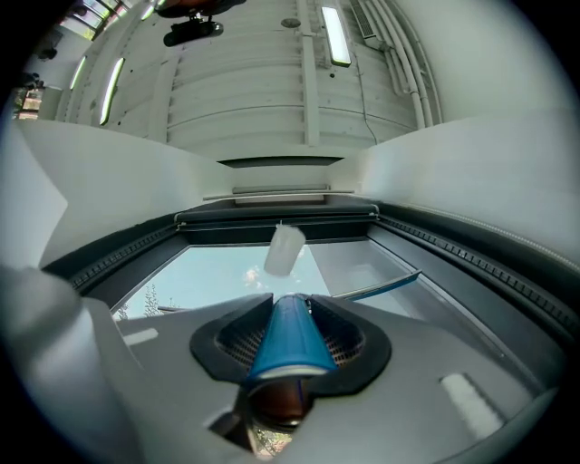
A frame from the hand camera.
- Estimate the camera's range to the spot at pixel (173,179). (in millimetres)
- About 385 mm
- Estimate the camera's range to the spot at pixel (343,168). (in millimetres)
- About 794 mm
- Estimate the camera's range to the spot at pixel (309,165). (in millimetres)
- About 1077 mm
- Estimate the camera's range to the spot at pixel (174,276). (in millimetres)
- About 277 mm
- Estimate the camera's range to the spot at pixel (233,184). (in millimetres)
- About 1014 mm
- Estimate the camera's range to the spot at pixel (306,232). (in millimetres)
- About 414 mm
